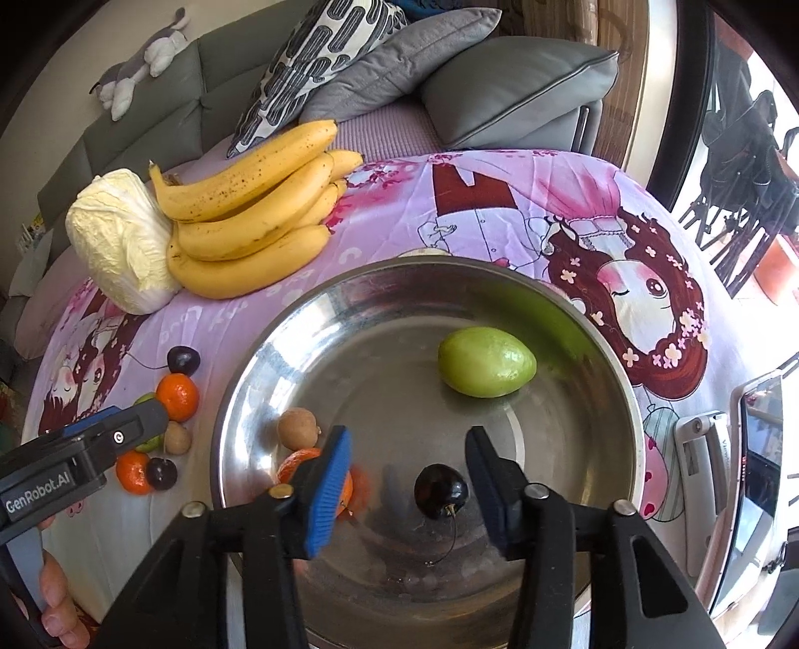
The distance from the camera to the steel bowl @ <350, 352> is 20.3 cm.
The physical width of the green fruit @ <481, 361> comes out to 3.7 cm.
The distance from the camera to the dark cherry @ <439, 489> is 13.5 cm.
